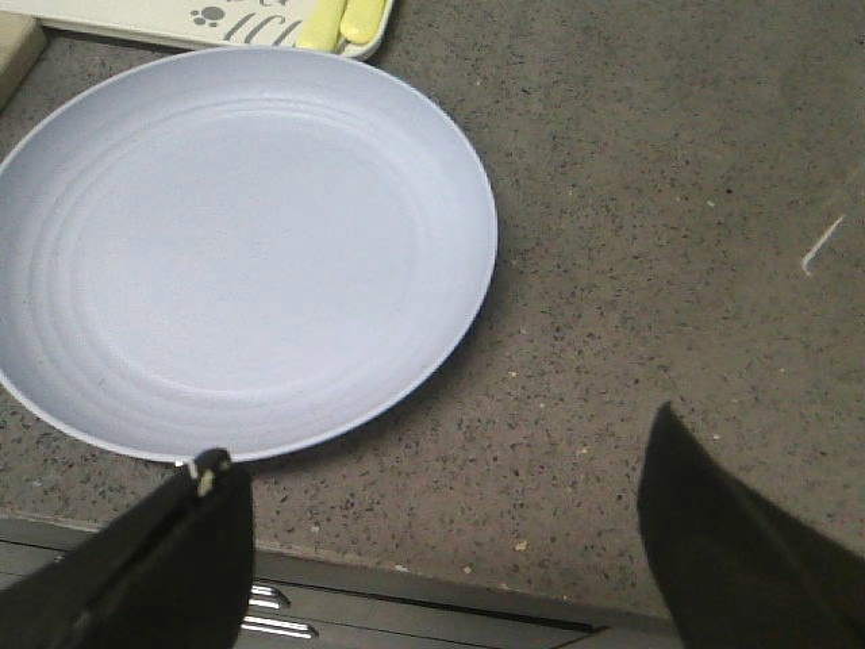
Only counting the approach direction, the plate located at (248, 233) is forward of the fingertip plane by 21.8 centimetres.
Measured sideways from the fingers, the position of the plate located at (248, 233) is 9.2 centimetres left.
